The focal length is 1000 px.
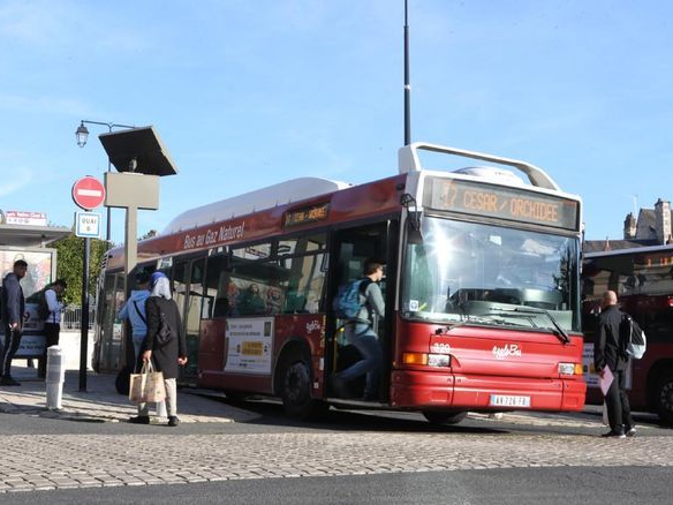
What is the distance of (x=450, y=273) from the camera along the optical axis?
10988 mm

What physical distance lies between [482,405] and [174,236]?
27.1ft

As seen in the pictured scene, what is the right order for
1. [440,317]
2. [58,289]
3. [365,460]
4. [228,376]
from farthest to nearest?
[58,289]
[228,376]
[440,317]
[365,460]

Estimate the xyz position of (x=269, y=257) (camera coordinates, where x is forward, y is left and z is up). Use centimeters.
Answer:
(1377, 93, -7)

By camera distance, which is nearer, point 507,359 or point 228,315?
point 507,359

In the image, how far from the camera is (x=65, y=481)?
262 inches

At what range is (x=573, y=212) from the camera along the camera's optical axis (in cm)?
1221

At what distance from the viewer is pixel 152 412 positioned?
12.8 m

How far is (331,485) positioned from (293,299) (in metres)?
6.23

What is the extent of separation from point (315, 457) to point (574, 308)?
475 centimetres

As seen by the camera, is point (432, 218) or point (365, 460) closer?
point (365, 460)

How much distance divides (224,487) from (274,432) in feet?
13.6

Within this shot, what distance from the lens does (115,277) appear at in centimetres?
2140

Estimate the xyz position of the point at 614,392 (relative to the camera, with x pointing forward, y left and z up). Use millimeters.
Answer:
(11943, -3329, -1675)

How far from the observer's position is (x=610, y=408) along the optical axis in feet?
38.8

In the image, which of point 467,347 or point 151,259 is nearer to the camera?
point 467,347

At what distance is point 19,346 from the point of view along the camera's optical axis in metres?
16.3

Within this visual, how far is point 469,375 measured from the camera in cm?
1097

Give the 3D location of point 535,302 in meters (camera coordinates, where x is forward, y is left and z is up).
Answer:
(11.47, -2.29, -0.58)

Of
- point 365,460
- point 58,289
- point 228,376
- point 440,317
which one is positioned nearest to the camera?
point 365,460

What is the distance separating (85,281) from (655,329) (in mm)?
8729

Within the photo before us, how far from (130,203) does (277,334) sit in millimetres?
3394

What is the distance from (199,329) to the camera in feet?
51.1
